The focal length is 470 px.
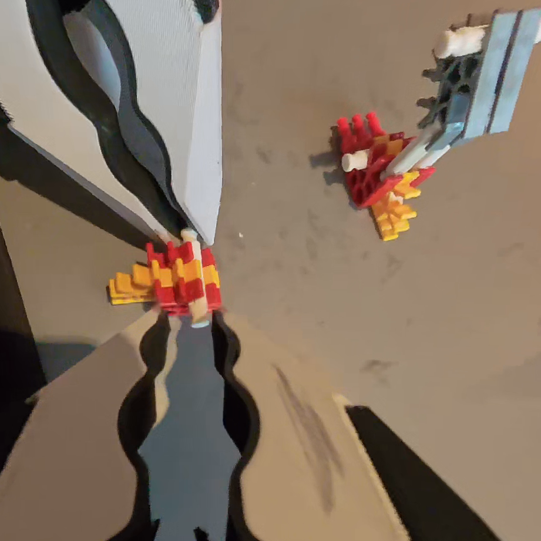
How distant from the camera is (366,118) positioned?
21.4 cm

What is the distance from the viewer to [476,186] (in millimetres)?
222

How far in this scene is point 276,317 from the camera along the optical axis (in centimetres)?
17.9

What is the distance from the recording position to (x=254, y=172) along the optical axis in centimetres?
19.7

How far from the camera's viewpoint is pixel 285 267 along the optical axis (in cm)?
18.7

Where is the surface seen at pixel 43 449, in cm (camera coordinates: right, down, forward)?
(-4.0, 3.2, 7.4)

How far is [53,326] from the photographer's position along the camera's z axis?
15.4 centimetres

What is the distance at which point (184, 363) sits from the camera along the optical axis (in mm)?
163

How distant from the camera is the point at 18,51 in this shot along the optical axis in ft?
0.41

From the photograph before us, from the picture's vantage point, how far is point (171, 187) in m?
0.14
